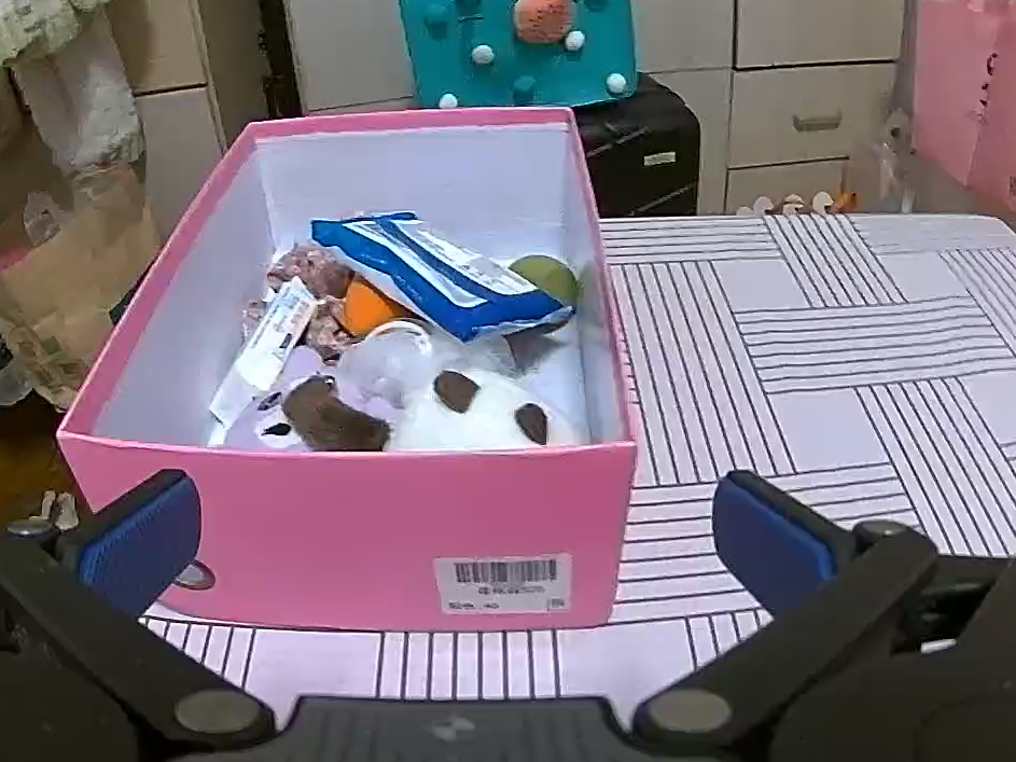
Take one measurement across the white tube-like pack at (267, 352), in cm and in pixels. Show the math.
Physical span ≈ 9.2 cm
Edge pixels: (221, 433), (306, 287)
Span in pixels = sqrt((306 - 221)^2 + (433 - 287)^2) = 169 px
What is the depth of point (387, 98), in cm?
119.1
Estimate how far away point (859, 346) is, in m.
0.423
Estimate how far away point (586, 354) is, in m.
0.384
